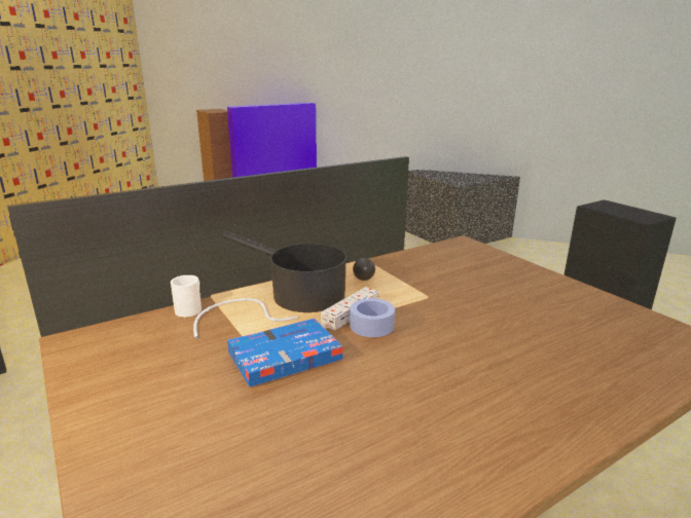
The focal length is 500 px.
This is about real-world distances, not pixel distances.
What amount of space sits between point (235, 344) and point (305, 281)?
25.2cm

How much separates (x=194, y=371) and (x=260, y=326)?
0.214 metres

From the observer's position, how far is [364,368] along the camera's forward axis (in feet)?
3.451

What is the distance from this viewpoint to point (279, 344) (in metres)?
1.070

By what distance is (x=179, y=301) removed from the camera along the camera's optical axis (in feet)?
4.056

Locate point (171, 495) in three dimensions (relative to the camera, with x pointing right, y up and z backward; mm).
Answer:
(-260, -354, -745)

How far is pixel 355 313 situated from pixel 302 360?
0.643 feet

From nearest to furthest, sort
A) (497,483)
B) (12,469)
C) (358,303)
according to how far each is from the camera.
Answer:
(497,483) → (358,303) → (12,469)

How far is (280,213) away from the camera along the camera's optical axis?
1.784 m

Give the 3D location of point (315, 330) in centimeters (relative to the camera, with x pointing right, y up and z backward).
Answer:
(-6.9, -16.2, -112.7)

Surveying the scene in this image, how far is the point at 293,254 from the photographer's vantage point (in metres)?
1.405

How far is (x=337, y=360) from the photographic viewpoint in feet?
3.523

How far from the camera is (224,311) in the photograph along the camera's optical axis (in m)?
1.274

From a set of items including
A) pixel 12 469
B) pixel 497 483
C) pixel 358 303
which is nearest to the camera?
pixel 497 483

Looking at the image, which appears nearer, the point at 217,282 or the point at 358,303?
the point at 358,303

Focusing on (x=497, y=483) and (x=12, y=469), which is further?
(x=12, y=469)

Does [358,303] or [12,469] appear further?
[12,469]

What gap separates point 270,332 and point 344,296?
29.5 centimetres

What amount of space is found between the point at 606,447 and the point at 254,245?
0.936 m

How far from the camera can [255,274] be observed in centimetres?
181.1

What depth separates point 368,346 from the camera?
1130mm

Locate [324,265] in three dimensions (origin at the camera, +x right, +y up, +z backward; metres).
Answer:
(-0.060, -0.020, -1.423)

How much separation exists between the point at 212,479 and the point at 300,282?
0.553 metres
